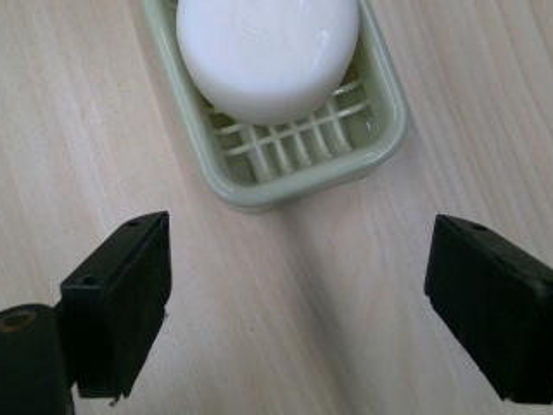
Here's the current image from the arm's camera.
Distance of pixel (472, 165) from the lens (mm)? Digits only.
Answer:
176
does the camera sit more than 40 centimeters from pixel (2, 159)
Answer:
No
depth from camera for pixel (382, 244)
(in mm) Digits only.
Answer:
174
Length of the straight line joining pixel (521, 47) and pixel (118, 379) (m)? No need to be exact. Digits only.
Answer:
0.21
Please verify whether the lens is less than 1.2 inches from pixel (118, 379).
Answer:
No
